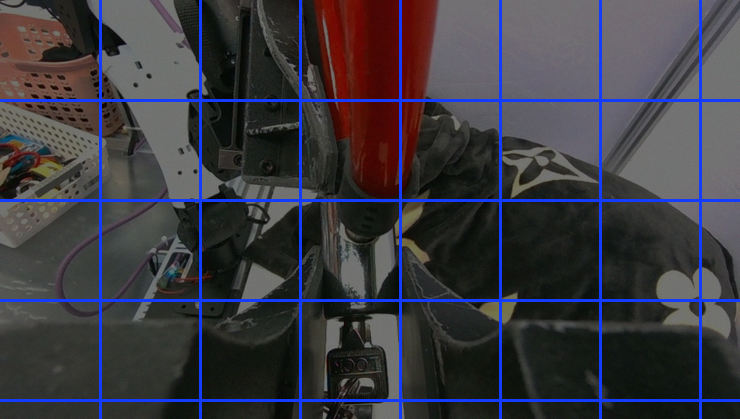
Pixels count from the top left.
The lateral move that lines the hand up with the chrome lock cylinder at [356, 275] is 0.2cm left.
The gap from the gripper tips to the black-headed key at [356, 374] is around 5.1cm.
